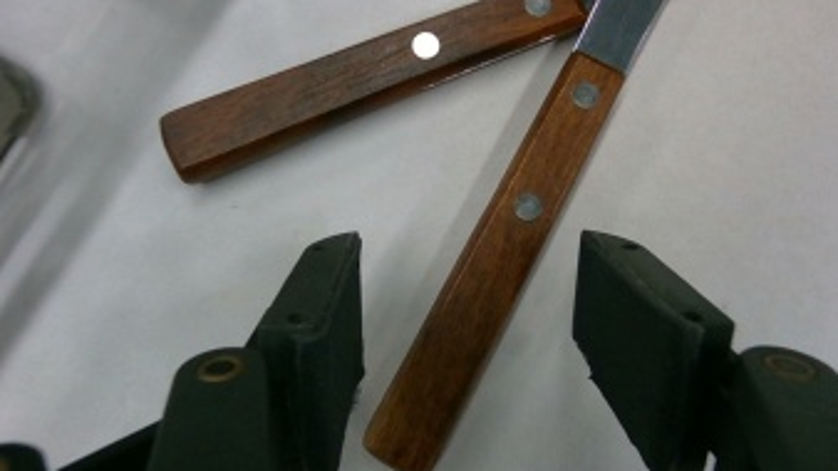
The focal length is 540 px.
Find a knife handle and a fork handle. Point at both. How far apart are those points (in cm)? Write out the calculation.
Knife handle: pixel (484, 273), depth ≈ 11.5 cm
Fork handle: pixel (360, 75), depth ≈ 11.8 cm
Gap in the image plane ≈ 5.1 cm
Depth gap = 11.8 - 11.5 = 0.3 cm
Distance = √(gap in the image plane² + depth gap²) = √(5.1² + 0.3²) = 5.1 cm
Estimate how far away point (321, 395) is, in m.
0.070
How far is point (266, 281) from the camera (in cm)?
12.4
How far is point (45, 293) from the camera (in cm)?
12.4
